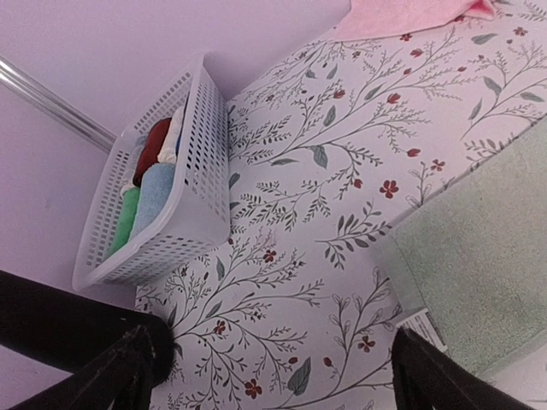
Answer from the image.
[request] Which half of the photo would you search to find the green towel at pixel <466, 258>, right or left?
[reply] right
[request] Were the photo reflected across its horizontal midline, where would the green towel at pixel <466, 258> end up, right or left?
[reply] right
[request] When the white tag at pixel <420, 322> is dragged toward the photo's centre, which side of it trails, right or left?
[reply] right
